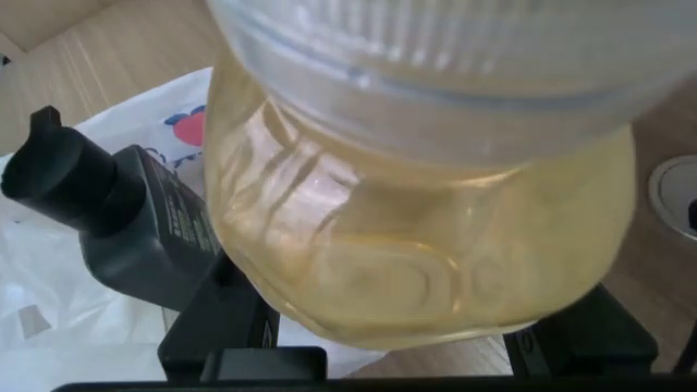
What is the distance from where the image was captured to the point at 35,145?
0.13 metres

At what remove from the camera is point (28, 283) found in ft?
0.63

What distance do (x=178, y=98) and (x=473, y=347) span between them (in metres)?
0.24

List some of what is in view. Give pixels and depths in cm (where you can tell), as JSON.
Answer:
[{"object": "yellow bottle", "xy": [425, 218]}, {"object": "bag", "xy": [44, 327]}, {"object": "pump bottle", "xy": [131, 218], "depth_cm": 14.5}]

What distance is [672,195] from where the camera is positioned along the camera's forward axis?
0.21 m

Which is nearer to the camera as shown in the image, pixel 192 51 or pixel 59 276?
pixel 59 276

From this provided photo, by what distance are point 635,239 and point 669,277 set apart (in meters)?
0.02

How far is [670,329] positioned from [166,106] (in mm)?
312

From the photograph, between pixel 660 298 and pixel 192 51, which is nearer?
pixel 660 298

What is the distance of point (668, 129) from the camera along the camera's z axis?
0.767ft

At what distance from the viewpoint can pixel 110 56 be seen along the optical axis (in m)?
0.40

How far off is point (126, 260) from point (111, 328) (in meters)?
0.09

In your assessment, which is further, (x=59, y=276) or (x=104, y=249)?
(x=59, y=276)

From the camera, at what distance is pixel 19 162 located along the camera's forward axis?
126 mm

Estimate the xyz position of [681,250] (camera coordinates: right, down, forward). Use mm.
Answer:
(183, 31, 193)

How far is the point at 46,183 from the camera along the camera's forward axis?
0.12 metres

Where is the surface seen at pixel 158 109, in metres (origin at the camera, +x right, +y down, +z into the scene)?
(-0.124, -0.056, 0.233)

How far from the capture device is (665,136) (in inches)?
9.11
